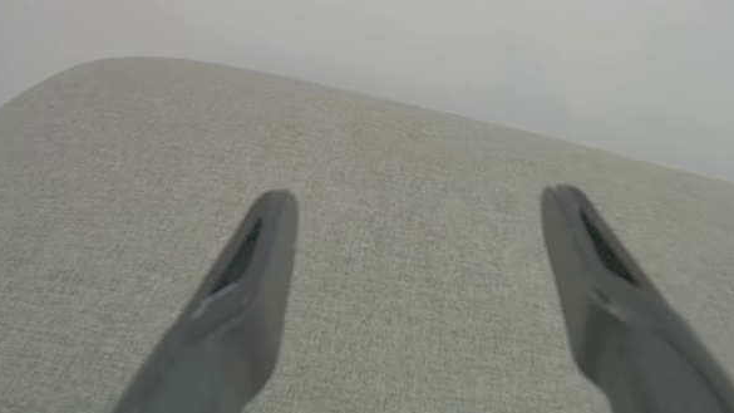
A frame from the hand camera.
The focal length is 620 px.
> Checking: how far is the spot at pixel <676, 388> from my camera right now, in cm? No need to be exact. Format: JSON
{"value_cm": 7}
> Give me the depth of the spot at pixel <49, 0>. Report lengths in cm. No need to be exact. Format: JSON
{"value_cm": 66}
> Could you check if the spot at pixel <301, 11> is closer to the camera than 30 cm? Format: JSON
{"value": false}
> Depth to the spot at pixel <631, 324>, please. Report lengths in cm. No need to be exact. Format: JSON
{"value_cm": 8}
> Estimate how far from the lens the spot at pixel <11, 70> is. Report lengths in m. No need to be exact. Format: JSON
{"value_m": 0.72}
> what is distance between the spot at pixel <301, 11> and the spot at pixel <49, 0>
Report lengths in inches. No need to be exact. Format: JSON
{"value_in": 11}
